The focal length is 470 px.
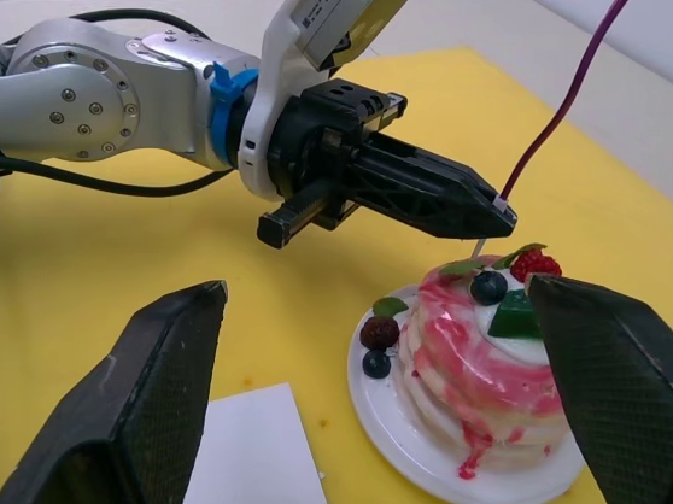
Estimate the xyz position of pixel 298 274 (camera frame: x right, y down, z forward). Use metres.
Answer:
(-0.023, 0.014, 0.286)

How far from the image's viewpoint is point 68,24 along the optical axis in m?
0.22

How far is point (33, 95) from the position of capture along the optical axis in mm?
211

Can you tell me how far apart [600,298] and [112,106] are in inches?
8.77

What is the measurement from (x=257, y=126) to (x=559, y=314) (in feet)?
0.52

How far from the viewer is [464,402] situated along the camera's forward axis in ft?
0.64

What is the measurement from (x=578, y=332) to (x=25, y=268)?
280 millimetres

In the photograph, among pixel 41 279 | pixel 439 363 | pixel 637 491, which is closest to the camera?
pixel 637 491

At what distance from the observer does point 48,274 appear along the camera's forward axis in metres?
0.26

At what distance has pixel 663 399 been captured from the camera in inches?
2.46

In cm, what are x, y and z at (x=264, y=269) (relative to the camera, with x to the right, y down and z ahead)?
(-4.3, 1.1, 28.4)

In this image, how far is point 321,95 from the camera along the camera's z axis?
0.700 feet

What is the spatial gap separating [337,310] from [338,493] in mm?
97

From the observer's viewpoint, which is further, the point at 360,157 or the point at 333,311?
the point at 333,311

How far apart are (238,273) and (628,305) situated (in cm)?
22.9

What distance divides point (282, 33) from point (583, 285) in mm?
158

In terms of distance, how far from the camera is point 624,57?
694mm

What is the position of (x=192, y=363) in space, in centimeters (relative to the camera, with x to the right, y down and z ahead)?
(-2.5, 1.9, 8.1)

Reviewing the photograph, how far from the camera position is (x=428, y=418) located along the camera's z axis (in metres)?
0.21

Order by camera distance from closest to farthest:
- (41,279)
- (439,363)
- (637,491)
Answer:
(637,491) < (439,363) < (41,279)

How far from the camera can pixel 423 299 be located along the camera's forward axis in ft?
0.70

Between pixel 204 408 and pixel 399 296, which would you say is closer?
pixel 204 408

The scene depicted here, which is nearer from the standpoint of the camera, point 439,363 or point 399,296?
point 439,363
